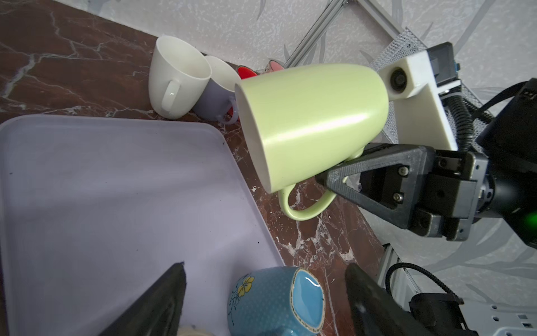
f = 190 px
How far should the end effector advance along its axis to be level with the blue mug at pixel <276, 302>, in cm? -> 5.2 centimeters.
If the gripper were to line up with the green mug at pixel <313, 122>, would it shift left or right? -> Right.
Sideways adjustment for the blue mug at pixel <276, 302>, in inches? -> Right: 0.4 inches.
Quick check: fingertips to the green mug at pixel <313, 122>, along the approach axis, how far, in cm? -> 4.7 centimeters.
